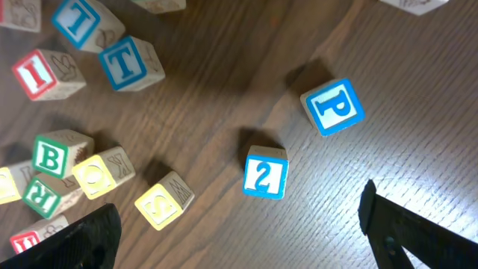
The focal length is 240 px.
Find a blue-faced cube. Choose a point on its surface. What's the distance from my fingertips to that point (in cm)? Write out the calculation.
Where the fingertips would meet: at (236, 222), depth ≈ 9.5 cm
Blue-faced cube: at (331, 103), depth ≈ 15.6 cm
Ahead = object depth - fingertip depth = 15.6 - 9.5 = 6.1 cm
Right of the fingertips ≈ 6.1 cm
Down from the fingertips ≈ -5.4 cm
Distance = √(ahead² + right² + down²) = √(6.1² + 6.1² + (-5.4)²) = 10.2 cm
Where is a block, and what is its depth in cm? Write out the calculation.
Position in the image: (128, 59)
Edge pixels: (107, 76), (155, 52)
Apparent size = √((155 - 107)² + (76 - 52)²) = 54 px
Real size ≈ 4.1 cm
Depth = focal length · real size / apparent size = 240 · 4.1 / 54 = 18.2 cm
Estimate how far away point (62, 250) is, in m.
0.063
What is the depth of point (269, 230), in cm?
21.1
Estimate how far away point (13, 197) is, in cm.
20.7
